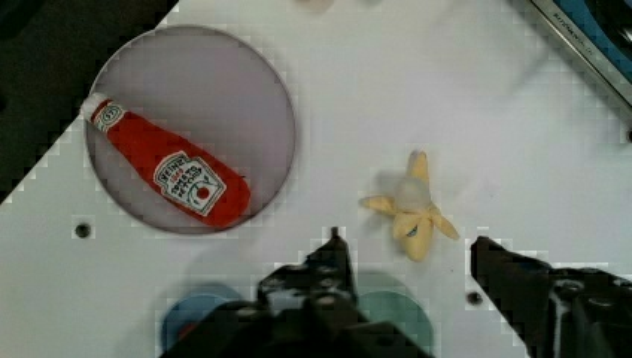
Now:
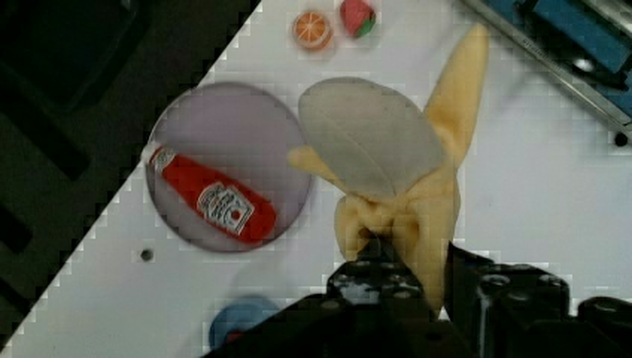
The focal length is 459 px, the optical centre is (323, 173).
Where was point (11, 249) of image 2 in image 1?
hidden
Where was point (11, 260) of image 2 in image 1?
hidden
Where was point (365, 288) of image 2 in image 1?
on the gripper
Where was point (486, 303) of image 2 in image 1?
on the gripper
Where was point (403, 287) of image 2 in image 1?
on the gripper
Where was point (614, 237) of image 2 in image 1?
out of view
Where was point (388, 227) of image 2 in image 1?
moved
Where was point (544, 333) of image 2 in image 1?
on the gripper
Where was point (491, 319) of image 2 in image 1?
on the gripper
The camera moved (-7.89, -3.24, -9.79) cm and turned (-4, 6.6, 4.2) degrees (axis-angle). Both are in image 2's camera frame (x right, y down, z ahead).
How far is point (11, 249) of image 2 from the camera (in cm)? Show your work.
Same point in image 1: hidden, so can't triangulate
Estimated depth ≈ 144.8 cm
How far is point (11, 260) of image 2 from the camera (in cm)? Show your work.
Same point in image 1: hidden, so can't triangulate
Estimated depth ≈ 144.9 cm
